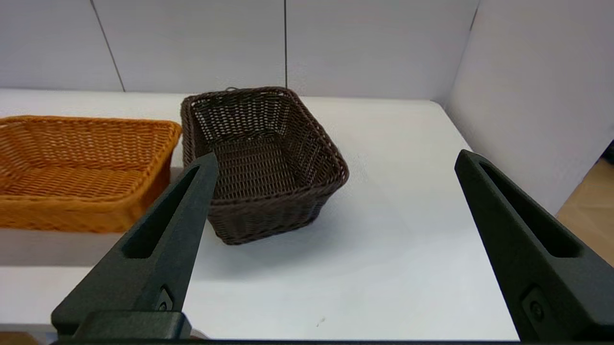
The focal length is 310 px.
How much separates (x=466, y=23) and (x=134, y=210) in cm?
72.3

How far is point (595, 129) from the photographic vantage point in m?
0.38

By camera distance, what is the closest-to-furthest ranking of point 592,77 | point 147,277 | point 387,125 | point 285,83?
point 147,277
point 592,77
point 387,125
point 285,83

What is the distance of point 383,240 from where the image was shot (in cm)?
39.4

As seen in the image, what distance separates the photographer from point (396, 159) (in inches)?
21.36

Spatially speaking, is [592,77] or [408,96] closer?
[592,77]

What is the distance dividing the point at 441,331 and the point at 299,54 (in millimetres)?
614

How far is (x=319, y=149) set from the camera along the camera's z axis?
1.422ft

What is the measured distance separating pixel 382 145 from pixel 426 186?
0.422 feet

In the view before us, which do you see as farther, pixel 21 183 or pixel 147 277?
pixel 21 183

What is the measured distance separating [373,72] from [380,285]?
54.6cm

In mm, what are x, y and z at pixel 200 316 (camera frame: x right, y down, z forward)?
(-107, 142, 308)

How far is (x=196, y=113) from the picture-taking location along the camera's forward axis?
534mm

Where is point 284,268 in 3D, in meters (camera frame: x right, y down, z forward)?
(-0.026, 0.108, 0.356)

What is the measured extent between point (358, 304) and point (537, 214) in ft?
0.86

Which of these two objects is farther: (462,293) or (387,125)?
(387,125)

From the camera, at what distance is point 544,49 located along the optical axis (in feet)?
1.52

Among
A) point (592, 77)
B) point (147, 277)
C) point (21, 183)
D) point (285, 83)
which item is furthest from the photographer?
point (285, 83)

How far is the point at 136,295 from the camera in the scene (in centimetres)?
6.6

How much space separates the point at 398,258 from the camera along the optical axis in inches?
14.64

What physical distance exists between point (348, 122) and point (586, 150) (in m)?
0.38

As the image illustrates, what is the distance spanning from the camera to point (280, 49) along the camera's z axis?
706 millimetres

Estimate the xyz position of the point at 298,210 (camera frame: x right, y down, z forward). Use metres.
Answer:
(-0.011, 0.043, 0.375)
